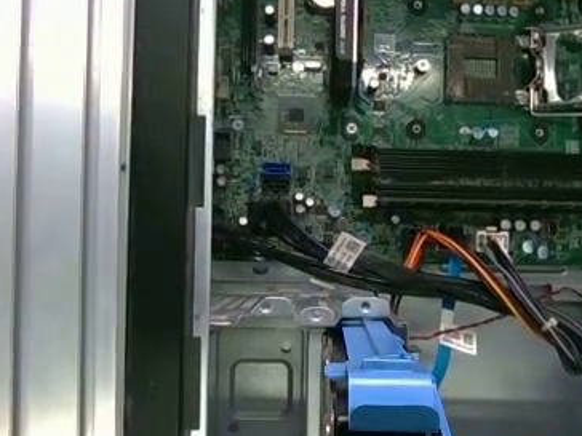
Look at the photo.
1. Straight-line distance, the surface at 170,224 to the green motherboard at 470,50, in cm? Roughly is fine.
about 24 centimeters
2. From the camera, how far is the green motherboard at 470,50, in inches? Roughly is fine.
about 15 inches
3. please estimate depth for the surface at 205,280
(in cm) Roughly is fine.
about 22 centimeters
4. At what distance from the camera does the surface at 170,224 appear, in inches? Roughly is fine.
about 8 inches
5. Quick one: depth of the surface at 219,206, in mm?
about 371 millimeters
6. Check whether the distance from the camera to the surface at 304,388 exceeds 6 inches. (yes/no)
yes
